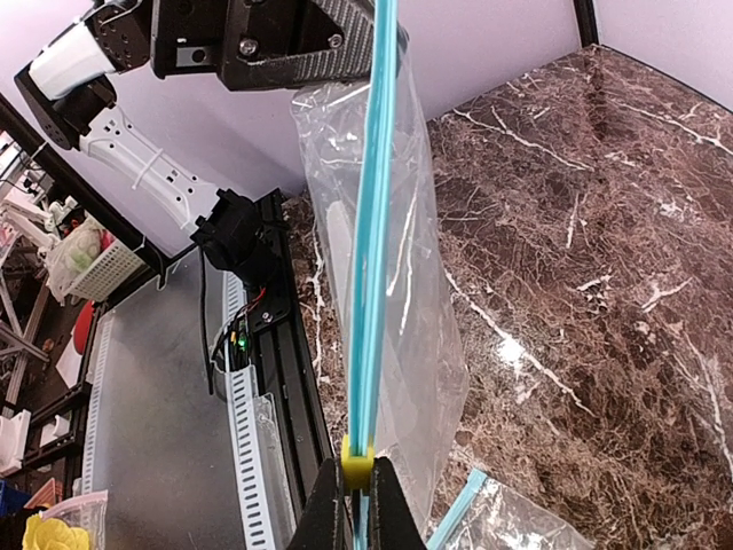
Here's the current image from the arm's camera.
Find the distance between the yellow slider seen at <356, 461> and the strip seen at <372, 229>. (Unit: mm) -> Around 55 mm, point to point.
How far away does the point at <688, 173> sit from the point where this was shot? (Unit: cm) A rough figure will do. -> Its depth is about 35 cm.
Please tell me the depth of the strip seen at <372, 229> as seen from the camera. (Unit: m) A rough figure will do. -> 0.08 m, roughly.
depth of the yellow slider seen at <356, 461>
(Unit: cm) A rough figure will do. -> Maybe 9 cm.
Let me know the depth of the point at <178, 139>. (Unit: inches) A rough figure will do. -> That's 24 in.
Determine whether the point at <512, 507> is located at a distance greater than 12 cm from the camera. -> Yes
